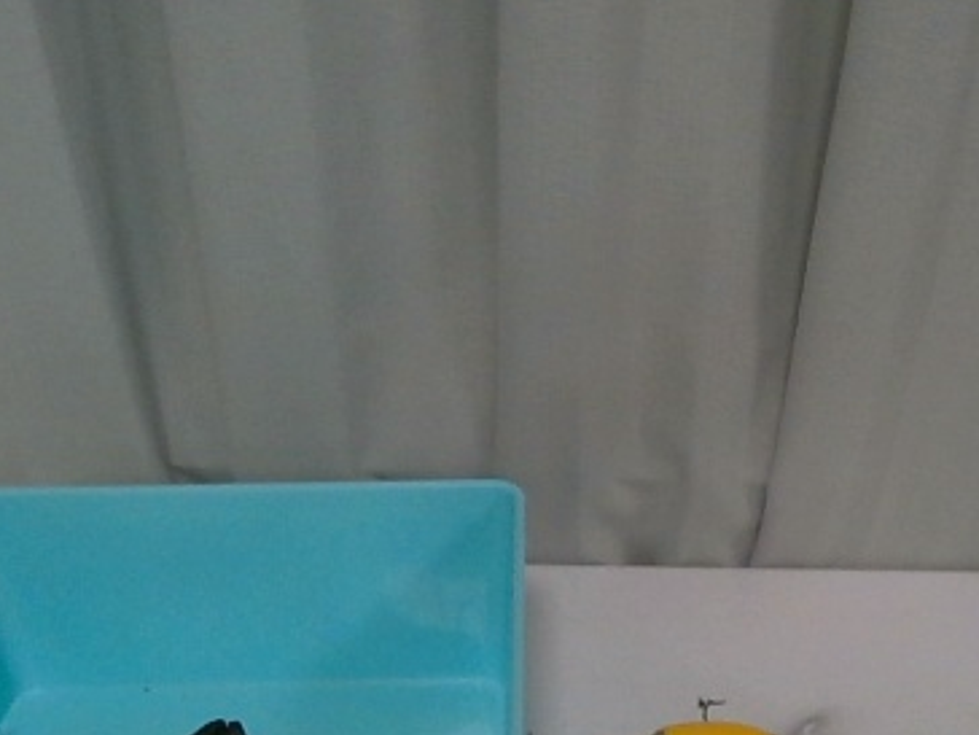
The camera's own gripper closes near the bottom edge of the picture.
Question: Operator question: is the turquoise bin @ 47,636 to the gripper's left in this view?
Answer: Yes.

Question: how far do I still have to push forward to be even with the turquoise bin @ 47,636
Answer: 306 mm.

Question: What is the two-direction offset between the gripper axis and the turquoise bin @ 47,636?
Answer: Left: 241 mm, down: 221 mm.

